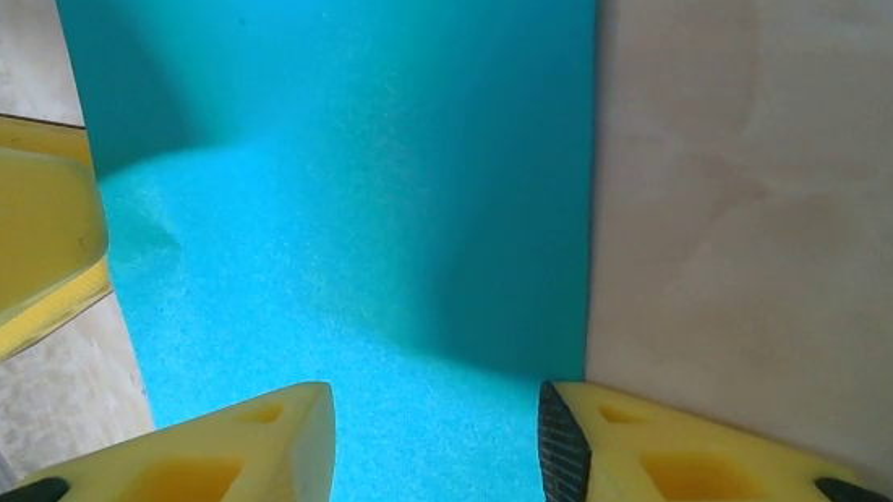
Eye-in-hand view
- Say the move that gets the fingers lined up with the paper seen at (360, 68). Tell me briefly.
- 1.3 centimeters left and 4.4 centimeters up in the gripper frame.
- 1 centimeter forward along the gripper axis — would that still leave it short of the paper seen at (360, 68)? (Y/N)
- Y.
